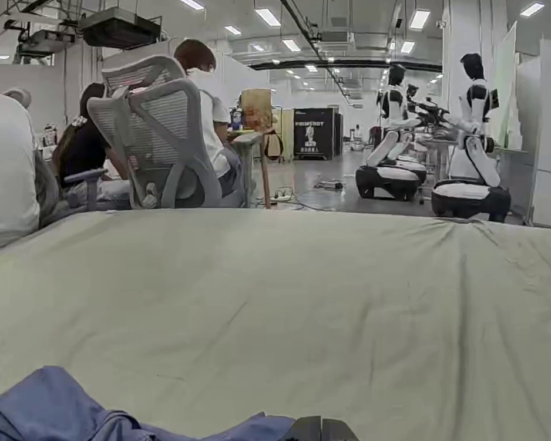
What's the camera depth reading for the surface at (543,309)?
roughly 16.0 in
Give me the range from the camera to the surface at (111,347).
roughly 15.7 in
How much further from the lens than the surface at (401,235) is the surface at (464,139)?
roughly 68.6 in
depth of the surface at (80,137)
roughly 65.9 in
